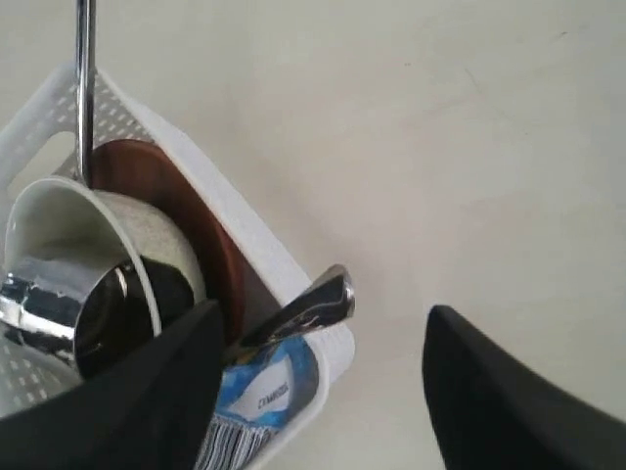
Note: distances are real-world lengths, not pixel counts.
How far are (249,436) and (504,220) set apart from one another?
165 millimetres

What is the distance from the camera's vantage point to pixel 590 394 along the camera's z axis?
0.233 metres

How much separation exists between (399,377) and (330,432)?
5.0cm

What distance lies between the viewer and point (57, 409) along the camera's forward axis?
0.226 ft

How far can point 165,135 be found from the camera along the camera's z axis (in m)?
0.231

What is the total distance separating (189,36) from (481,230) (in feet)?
0.765

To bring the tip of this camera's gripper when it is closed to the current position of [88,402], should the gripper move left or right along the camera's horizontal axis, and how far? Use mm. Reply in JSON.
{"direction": "left", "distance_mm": 34}

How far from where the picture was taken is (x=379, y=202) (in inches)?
10.98

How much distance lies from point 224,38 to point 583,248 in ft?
0.825

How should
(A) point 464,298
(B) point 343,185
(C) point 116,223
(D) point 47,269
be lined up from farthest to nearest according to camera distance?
(B) point 343,185 → (A) point 464,298 → (D) point 47,269 → (C) point 116,223

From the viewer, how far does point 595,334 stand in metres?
0.236

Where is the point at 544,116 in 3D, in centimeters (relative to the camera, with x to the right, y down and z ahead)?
(12.3, -5.2, 25.7)

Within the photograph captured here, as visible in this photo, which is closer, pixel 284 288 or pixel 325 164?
pixel 284 288

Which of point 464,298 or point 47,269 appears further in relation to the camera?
point 464,298

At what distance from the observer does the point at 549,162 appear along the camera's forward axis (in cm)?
25.3

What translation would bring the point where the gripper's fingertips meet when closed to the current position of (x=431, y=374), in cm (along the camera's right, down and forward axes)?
(2.2, -0.2, -2.5)

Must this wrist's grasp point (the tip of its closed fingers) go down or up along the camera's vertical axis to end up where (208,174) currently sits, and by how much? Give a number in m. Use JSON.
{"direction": "up", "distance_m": 0.055}

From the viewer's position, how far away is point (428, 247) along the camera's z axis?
26.7cm

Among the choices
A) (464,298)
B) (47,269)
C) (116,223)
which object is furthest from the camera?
(464,298)

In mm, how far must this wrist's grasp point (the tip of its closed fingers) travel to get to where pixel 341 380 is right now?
164

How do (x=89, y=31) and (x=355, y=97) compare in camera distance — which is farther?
(x=355, y=97)

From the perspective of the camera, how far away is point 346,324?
27.5 centimetres

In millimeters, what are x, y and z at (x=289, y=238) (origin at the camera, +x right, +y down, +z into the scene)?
(-14, 15, 293)

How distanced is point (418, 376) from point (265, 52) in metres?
0.259

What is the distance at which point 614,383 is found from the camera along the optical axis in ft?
0.756

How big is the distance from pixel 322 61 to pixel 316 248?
4.60 inches

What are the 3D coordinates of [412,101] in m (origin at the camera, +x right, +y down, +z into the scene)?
(0.058, -0.066, 0.280)
